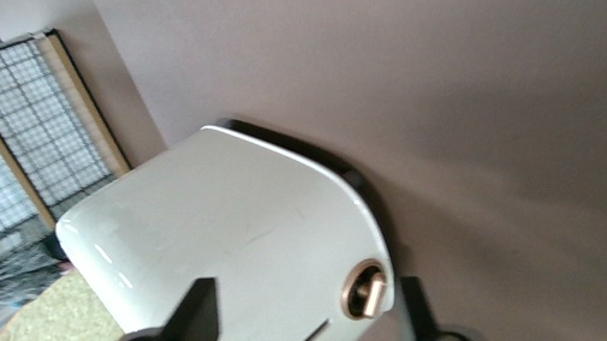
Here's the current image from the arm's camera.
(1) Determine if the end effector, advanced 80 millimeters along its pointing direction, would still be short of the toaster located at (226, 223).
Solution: Yes.
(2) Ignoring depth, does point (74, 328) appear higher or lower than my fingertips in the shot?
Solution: Lower.
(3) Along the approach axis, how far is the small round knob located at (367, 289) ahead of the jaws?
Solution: Approx. 131 millimeters.
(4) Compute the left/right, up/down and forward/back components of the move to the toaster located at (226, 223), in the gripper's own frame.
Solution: 60 millimeters left, 21 millimeters down, 124 millimeters forward.
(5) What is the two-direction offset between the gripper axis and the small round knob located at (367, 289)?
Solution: 27 millimeters right, 67 millimeters down.
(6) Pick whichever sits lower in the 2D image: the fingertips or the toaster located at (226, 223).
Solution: The fingertips.
